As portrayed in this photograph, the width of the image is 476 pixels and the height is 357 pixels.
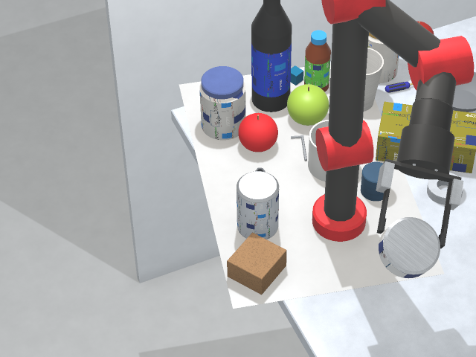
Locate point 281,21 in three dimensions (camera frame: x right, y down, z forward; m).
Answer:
(0.080, -0.290, 2.263)

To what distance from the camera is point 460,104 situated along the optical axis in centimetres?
240.9

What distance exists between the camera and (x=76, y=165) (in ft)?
11.831

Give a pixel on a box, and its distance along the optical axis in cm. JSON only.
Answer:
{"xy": [256, 263], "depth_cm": 208.8}

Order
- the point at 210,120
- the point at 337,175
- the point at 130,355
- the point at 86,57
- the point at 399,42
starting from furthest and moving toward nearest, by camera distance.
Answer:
1. the point at 86,57
2. the point at 130,355
3. the point at 210,120
4. the point at 337,175
5. the point at 399,42

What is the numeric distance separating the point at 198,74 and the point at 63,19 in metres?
1.331

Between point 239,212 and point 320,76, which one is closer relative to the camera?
point 239,212

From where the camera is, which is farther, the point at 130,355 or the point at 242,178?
the point at 130,355

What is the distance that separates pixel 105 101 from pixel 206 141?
4.891 ft

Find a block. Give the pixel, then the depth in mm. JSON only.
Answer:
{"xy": [296, 75], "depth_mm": 2441}

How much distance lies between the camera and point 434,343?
202.4cm

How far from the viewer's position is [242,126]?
2.298 m

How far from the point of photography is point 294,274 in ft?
6.979

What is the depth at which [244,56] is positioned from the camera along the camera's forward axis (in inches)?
113.47

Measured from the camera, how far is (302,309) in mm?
2076

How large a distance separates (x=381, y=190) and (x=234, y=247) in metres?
0.440

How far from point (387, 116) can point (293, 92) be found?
7.35 inches

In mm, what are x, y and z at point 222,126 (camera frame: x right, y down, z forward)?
(-29, -98, 2320)

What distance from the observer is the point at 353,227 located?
7.074 feet
